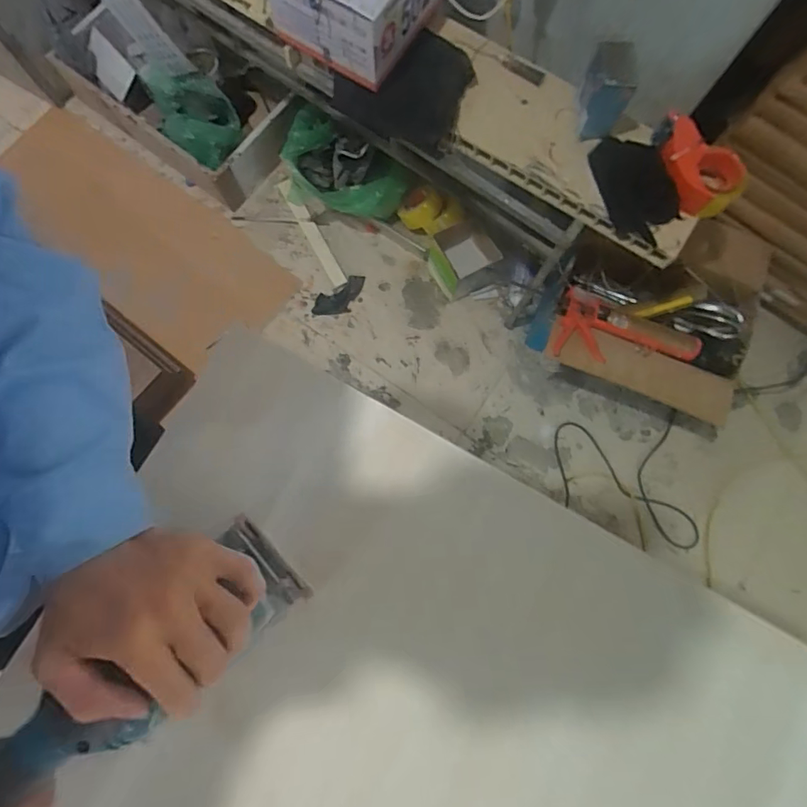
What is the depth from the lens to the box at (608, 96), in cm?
80.4
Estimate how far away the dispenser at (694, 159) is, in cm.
81.2
